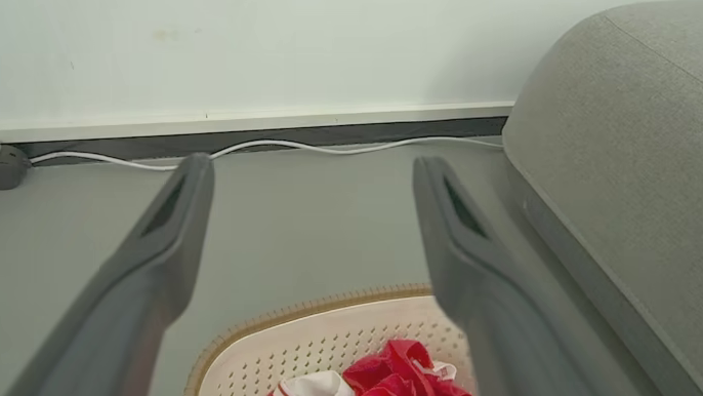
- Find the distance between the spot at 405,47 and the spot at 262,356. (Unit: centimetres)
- 44.5 centimeters
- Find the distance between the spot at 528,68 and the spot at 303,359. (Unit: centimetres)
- 56.7 centimeters
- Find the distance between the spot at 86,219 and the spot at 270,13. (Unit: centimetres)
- 32.3 centimeters
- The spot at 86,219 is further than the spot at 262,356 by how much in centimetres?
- 15.8 centimeters
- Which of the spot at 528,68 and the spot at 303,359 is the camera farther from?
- The spot at 528,68
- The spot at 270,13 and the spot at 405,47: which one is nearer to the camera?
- The spot at 270,13
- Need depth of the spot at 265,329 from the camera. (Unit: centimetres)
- 38.0 centimeters
